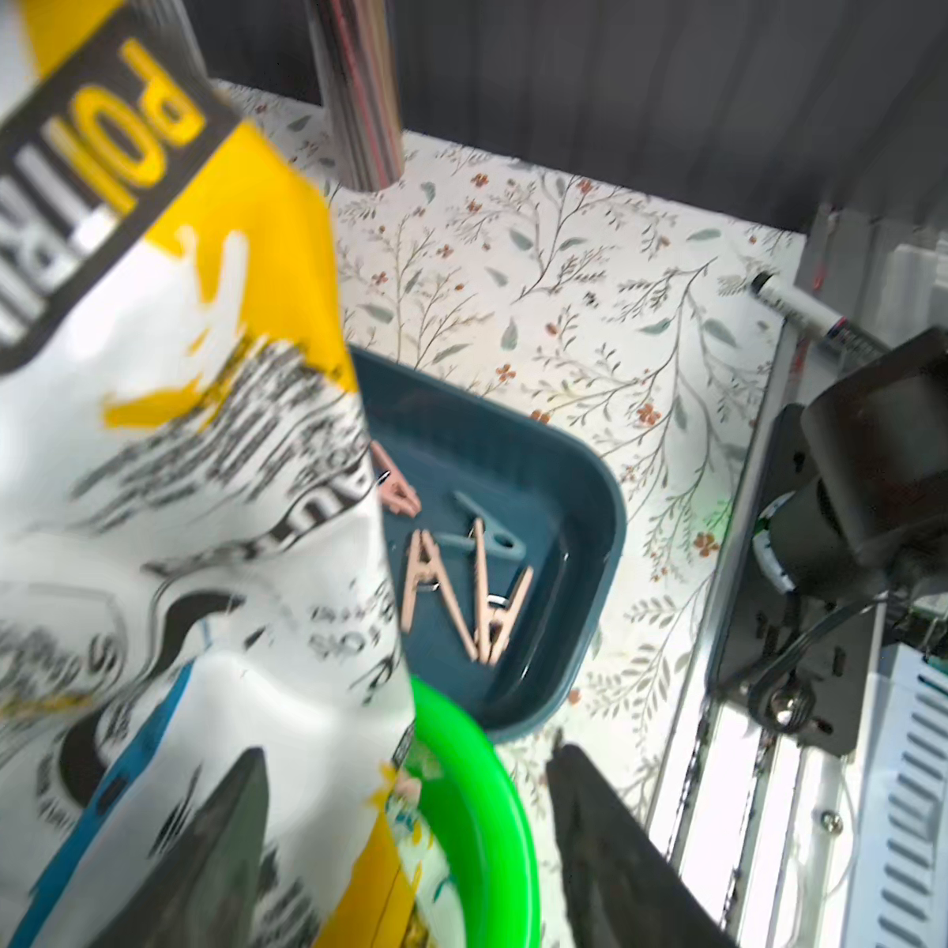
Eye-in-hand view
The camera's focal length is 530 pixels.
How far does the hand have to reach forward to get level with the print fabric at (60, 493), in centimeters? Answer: Close to 1.6 cm.
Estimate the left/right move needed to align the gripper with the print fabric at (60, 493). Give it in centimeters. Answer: Roughly 5.8 cm left.
